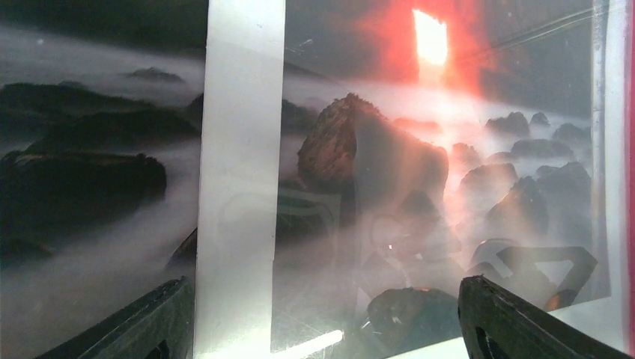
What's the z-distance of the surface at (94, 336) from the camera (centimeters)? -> Roughly 6.1 cm.
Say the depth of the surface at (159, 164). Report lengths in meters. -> Maybe 0.096 m.
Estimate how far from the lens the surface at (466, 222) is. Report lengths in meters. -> It's about 0.160 m away.
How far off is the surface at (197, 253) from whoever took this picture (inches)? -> Looks like 4.0 in.
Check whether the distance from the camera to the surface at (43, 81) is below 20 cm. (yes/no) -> yes
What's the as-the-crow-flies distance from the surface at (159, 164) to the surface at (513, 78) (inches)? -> It's about 7.2 in.
